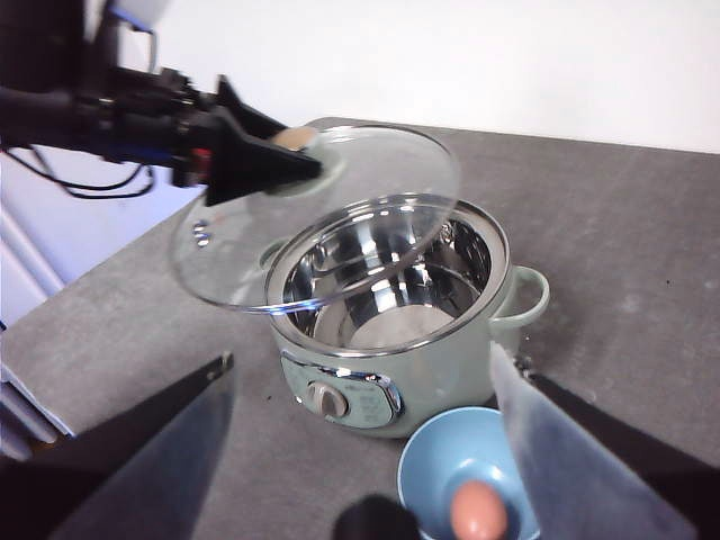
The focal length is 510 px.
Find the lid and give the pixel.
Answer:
[339, 215]

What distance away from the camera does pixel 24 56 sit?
29.2 cm

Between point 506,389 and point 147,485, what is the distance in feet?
0.261

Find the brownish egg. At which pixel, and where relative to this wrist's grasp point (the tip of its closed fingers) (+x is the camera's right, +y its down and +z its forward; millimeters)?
(480, 510), offset (84, 156, 249)

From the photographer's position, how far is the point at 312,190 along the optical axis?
1.392 feet

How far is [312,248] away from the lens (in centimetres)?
52.8

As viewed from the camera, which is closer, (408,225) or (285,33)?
(408,225)

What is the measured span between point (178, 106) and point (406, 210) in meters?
0.233

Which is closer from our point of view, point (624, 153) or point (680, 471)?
point (680, 471)

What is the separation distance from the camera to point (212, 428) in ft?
0.363

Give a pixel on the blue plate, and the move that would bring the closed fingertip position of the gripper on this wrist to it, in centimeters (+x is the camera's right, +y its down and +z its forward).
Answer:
(433, 478), offset (5.4, 15.0, 29.3)

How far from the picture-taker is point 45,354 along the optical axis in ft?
2.298

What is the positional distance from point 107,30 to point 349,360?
0.278 meters

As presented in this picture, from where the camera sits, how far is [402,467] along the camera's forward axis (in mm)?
409

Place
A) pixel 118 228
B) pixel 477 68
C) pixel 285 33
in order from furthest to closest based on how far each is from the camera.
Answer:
pixel 118 228 > pixel 285 33 > pixel 477 68

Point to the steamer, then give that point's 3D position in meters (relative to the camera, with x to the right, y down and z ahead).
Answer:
(444, 358), at (0.061, 0.072, 0.404)

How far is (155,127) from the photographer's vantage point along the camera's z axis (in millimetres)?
337

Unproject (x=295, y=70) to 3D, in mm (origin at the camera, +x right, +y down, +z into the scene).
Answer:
(-160, -432, 1109)

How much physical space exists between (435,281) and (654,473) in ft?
1.578

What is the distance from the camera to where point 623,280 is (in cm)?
57.2

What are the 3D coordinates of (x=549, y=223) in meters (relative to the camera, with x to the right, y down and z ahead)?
(0.240, -0.060, 0.676)
